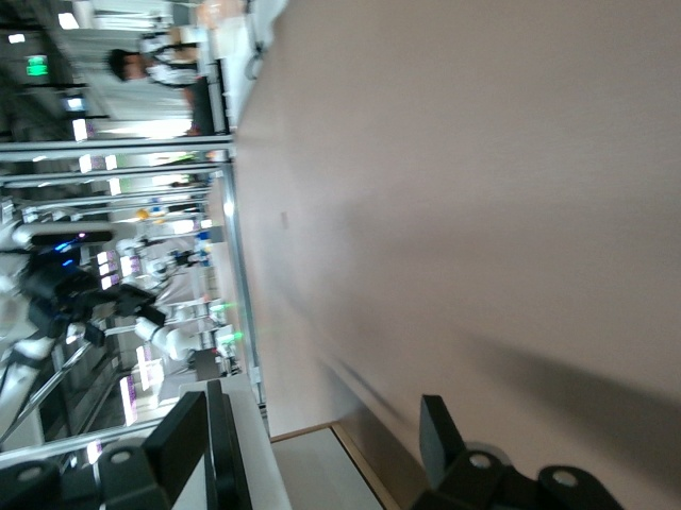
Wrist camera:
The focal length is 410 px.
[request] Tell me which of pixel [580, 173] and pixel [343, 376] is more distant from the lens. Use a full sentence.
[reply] Comparing pixel [580, 173] with pixel [343, 376], the object at greater depth is pixel [343, 376].
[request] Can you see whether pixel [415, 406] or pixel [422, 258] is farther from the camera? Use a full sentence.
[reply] In this photo, of pixel [415, 406] and pixel [422, 258], the more distant one is pixel [415, 406].
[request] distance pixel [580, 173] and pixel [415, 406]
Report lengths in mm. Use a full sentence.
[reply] The segment joining pixel [580, 173] and pixel [415, 406] has a length of 232 mm.
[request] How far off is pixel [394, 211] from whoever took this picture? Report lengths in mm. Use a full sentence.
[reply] Along the camera's viewing axis, pixel [394, 211] is 320 mm out.
